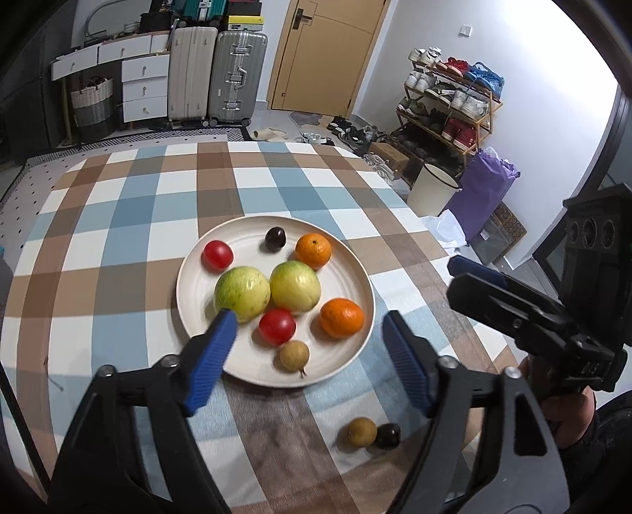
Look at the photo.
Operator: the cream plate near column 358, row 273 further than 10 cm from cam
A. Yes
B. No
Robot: A
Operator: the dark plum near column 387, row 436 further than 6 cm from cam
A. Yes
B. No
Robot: A
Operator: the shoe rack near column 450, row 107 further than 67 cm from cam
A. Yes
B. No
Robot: A
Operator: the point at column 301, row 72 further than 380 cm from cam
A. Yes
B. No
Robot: B
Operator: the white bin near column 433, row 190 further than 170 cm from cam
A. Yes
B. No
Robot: B
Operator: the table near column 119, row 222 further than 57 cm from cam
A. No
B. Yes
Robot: A
